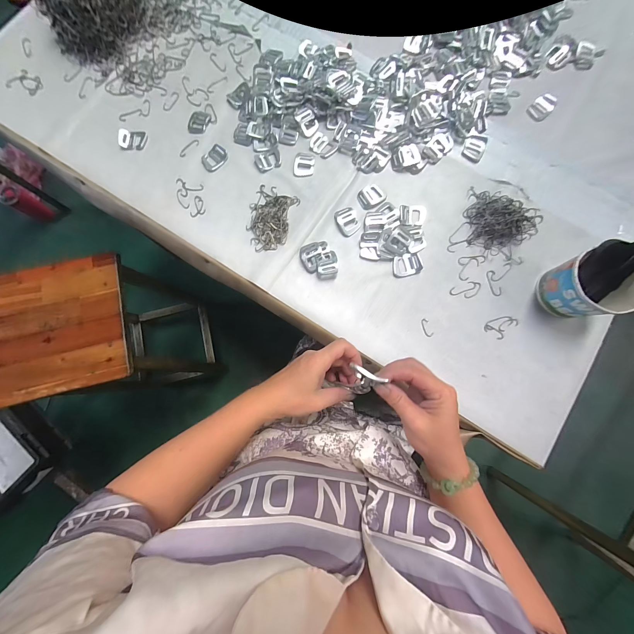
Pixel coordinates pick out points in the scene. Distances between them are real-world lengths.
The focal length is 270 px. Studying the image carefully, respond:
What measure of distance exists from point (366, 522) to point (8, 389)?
2.558 ft

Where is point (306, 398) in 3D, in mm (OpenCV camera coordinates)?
(-12, 92, 301)

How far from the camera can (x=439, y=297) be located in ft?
1.384

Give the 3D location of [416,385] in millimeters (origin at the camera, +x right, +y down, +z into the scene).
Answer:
(103, 71, 278)

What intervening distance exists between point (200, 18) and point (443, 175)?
563 mm

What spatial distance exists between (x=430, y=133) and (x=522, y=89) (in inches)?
7.61

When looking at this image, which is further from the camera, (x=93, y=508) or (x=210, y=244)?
(x=210, y=244)

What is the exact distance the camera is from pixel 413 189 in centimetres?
45.7

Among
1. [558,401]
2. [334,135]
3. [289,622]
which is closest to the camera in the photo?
[289,622]

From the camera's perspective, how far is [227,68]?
0.500 m

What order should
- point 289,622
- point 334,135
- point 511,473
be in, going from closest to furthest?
point 289,622 → point 334,135 → point 511,473

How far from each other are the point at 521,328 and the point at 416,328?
15.7cm

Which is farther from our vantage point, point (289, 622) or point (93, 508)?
point (93, 508)

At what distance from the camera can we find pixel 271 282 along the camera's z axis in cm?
42.7

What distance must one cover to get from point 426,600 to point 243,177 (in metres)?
0.549

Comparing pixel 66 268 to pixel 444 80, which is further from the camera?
pixel 66 268

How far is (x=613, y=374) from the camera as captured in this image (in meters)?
1.135

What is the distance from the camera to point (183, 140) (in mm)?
475

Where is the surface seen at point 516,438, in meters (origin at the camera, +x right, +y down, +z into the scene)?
(0.288, 0.175, 0.387)

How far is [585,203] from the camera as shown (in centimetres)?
43.8

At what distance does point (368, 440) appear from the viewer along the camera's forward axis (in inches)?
12.00

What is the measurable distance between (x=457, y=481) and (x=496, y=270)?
32.2 cm

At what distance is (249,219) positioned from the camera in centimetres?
44.8
